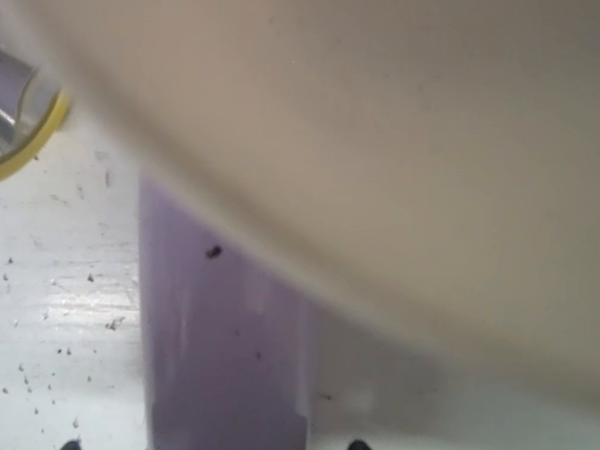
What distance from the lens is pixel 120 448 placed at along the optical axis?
4.51 inches

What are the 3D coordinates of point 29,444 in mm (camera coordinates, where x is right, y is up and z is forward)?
(-88, -67, 114)

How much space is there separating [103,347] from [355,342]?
7.0 centimetres

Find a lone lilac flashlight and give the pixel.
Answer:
[222, 352]

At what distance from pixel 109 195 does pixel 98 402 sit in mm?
61

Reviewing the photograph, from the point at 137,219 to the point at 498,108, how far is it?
0.084 m

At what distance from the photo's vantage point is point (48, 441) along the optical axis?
11.4 cm

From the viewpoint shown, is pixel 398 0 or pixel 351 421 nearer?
pixel 398 0

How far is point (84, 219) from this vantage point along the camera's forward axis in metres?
0.097

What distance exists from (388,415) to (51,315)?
98mm

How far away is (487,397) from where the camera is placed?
0.113 meters

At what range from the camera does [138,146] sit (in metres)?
0.092

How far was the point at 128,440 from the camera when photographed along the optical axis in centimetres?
11.4

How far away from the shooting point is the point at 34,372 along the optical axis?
0.107 metres

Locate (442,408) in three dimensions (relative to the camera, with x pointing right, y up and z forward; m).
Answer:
(0.035, -0.044, 0.113)

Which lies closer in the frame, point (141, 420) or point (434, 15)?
point (434, 15)

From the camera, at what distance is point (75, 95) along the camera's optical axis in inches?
3.48
